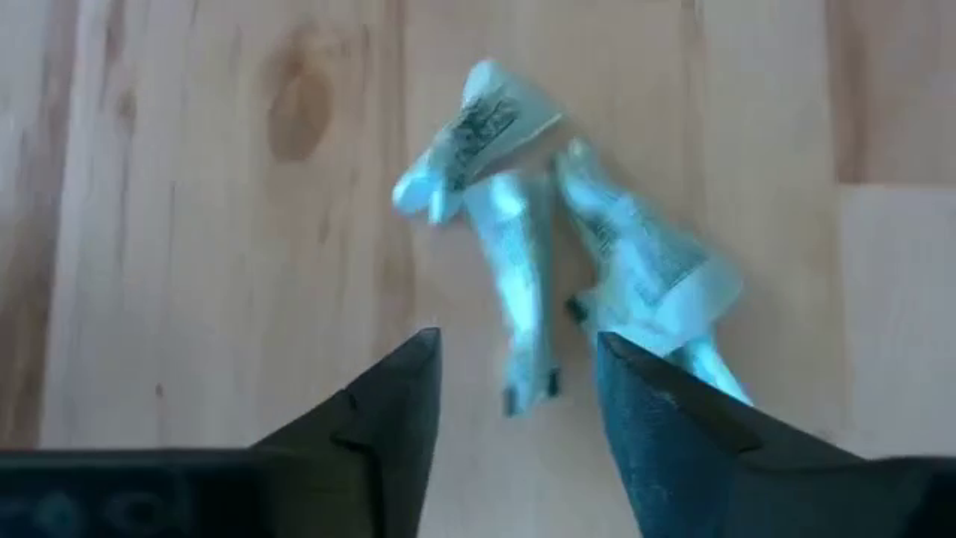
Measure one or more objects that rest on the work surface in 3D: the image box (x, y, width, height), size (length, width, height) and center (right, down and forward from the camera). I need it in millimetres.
1. crumpled plastic wrapper: [463, 172, 97, 243], [59, 23, 17], [12, 5, 127] mm

